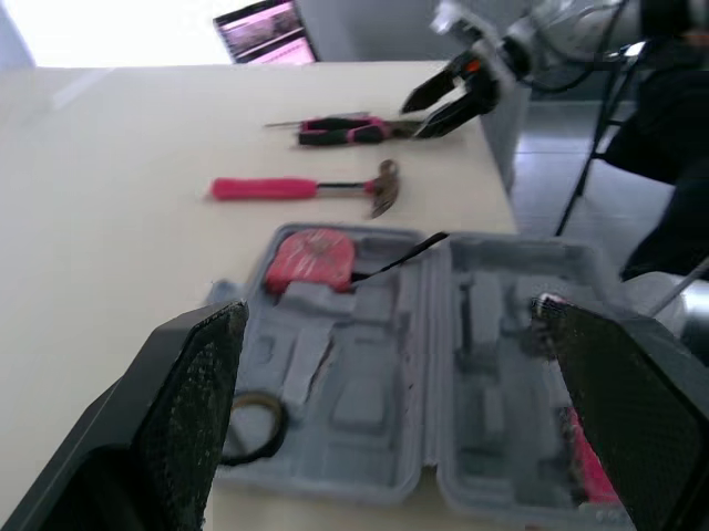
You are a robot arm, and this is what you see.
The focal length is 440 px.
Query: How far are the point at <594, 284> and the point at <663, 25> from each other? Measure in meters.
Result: 0.262 m
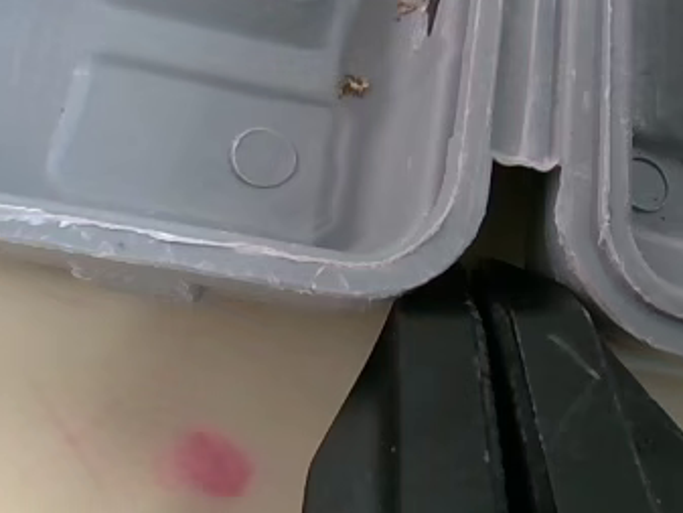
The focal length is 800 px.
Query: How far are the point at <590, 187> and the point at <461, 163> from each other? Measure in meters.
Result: 0.014 m
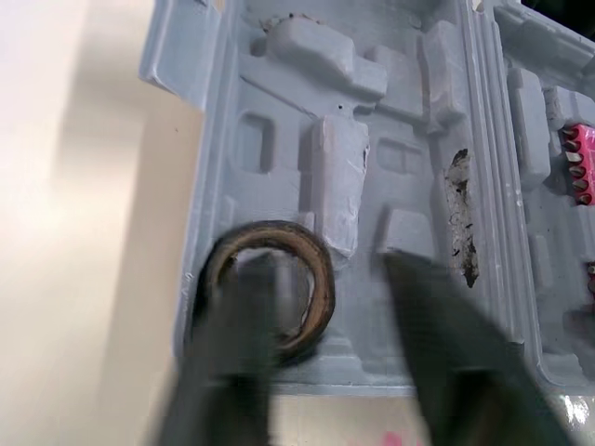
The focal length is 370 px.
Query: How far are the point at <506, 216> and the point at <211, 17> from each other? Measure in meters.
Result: 0.130 m
